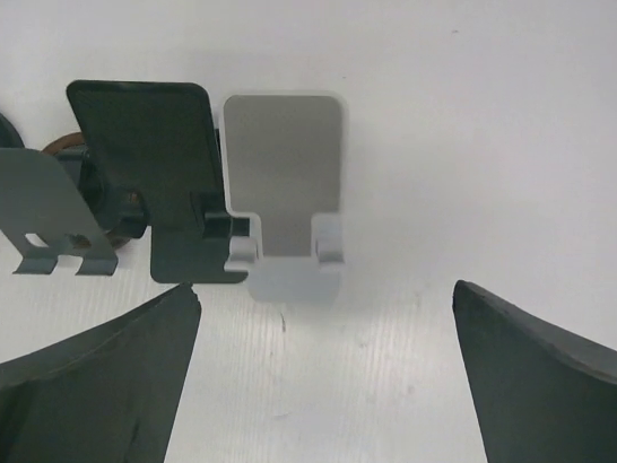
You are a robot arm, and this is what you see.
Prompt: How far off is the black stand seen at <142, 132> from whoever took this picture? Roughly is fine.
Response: 23 centimeters

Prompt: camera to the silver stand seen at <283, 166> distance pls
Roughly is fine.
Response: 23 centimeters

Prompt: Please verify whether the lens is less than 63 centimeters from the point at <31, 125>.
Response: yep

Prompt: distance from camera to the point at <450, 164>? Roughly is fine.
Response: 33 centimeters

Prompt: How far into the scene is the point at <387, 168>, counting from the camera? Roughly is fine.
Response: 33 centimeters

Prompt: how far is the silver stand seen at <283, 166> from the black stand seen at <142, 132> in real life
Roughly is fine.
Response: 7 centimeters

